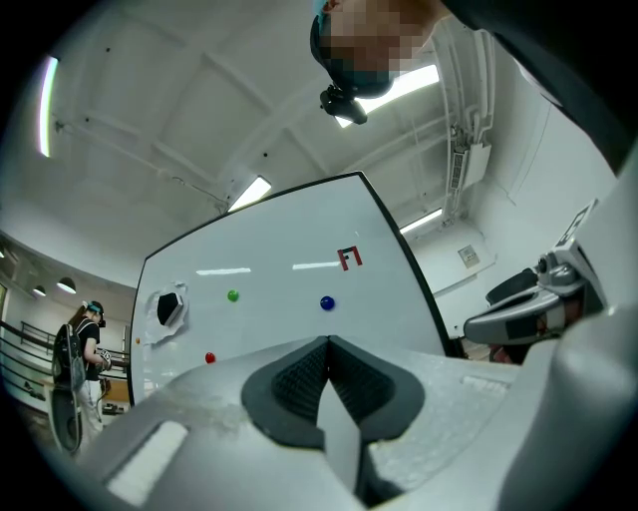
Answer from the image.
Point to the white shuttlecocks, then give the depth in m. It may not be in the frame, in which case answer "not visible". not visible
Where in the image can you see a blue magnet? It may not be in the frame, in which case answer "not visible". (326, 303)
